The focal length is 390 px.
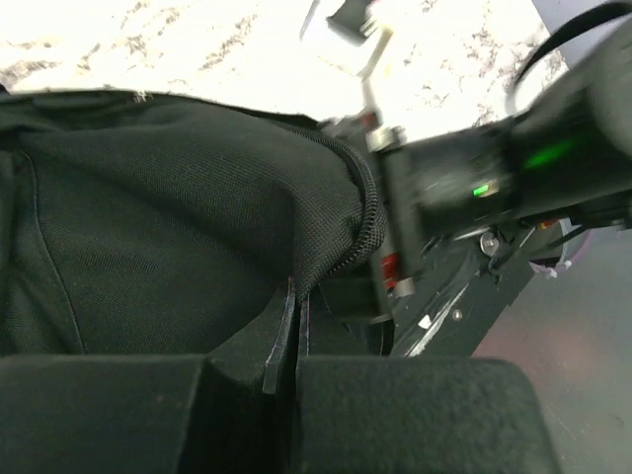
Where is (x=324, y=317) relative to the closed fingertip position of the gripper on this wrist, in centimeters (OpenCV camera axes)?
(0.8, 0.2, -4.4)

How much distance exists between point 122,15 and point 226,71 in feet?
0.30

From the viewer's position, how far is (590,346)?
0.52 meters

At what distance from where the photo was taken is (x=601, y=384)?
524mm

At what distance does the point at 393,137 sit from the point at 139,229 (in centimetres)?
13.5

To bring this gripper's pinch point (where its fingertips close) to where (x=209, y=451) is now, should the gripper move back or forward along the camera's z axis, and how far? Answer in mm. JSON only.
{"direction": "back", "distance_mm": 109}

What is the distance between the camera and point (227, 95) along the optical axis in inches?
13.85

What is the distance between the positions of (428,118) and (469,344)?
0.26 m

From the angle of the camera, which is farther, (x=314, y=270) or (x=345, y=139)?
(x=345, y=139)

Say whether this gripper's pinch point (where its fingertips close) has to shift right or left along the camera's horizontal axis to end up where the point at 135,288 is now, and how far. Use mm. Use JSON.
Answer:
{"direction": "left", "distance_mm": 88}

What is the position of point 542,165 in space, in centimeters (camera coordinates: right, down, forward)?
(9.9, -3.4, 16.9)

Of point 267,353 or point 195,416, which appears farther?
point 267,353

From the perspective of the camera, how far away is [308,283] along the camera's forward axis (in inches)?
4.90

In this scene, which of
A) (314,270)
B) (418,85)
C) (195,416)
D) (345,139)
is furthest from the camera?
(418,85)

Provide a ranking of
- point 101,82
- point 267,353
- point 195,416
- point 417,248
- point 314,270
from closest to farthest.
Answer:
point 195,416 → point 267,353 → point 314,270 → point 417,248 → point 101,82

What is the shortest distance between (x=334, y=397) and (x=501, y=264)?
0.49 m

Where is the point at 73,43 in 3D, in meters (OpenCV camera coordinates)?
(-0.194, -0.157, 0.303)

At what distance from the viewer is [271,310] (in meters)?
0.11

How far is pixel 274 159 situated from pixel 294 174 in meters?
0.01

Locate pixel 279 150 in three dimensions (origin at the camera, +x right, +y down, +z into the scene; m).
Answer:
(-0.016, -0.036, 0.154)

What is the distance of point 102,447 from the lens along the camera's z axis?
2.9cm

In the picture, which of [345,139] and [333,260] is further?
[345,139]

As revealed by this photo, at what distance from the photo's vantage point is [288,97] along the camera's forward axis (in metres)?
0.38

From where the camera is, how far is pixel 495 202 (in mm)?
200

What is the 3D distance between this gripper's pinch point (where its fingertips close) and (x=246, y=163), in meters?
0.05

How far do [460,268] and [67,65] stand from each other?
0.42 m

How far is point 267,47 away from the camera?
37.5 centimetres
